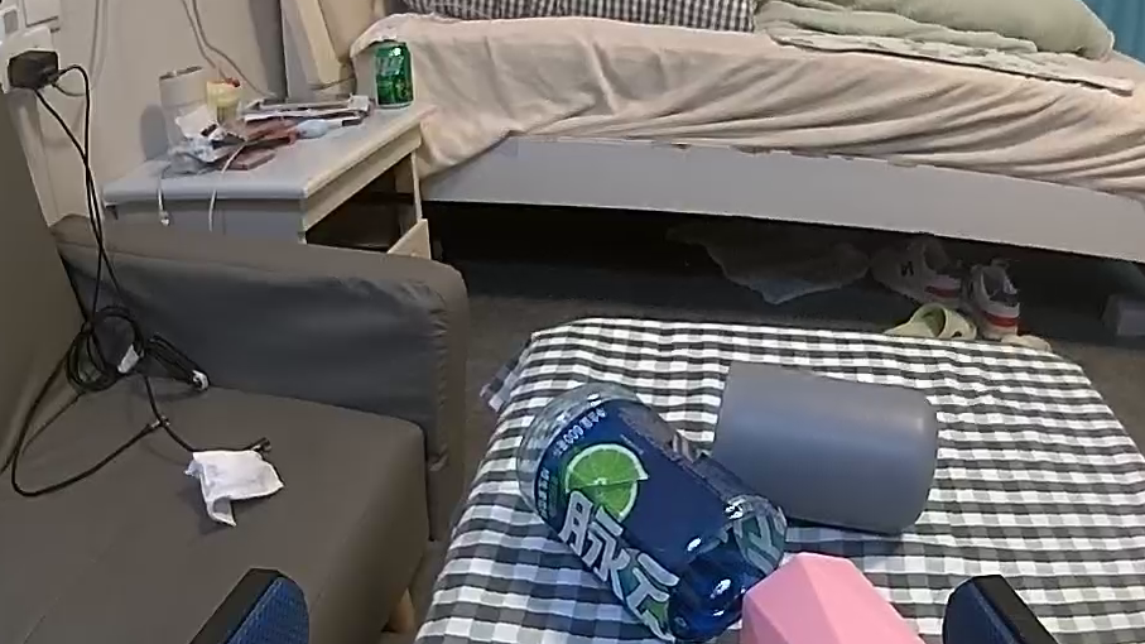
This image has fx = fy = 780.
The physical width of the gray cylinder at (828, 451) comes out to 6.8 cm.
